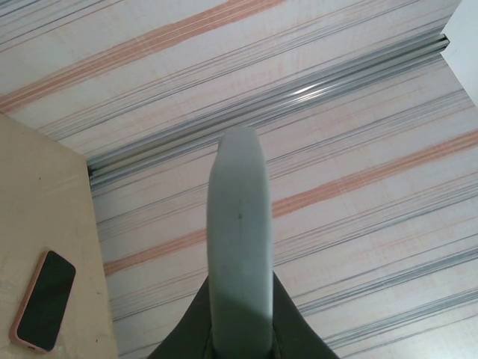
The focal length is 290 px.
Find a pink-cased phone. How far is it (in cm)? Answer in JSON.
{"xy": [43, 301], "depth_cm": 44.7}
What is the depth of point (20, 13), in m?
0.377
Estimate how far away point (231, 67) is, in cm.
59.9
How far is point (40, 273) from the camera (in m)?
0.460
